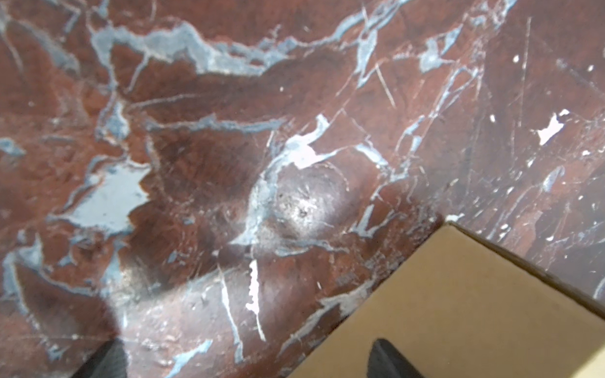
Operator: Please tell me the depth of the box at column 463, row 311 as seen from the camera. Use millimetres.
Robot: 113 mm
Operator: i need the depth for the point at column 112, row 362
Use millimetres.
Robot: 83 mm
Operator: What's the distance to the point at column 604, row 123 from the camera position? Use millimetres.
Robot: 158 mm
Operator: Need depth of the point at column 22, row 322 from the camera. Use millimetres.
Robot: 74 mm
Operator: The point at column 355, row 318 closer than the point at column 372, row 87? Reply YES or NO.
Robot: NO
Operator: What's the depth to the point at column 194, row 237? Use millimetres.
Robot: 89 mm
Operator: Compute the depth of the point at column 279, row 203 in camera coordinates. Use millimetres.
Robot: 98 mm
